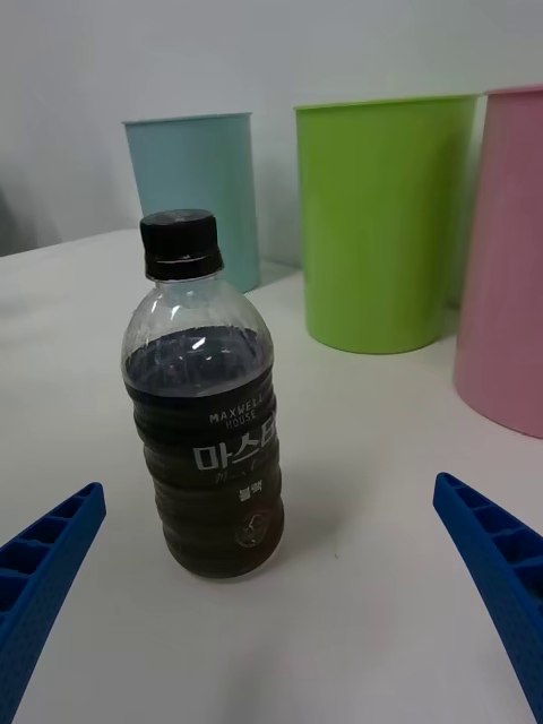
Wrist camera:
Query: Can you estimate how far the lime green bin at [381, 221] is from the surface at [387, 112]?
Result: approximately 0.083 m
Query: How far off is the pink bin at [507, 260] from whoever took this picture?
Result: approximately 0.293 m
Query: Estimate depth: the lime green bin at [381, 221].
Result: approximately 0.381 m
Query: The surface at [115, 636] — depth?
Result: approximately 0.214 m
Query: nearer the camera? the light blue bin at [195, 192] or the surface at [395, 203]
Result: the surface at [395, 203]
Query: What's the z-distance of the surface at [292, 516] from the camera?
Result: approximately 0.273 m
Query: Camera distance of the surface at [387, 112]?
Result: approximately 0.337 m
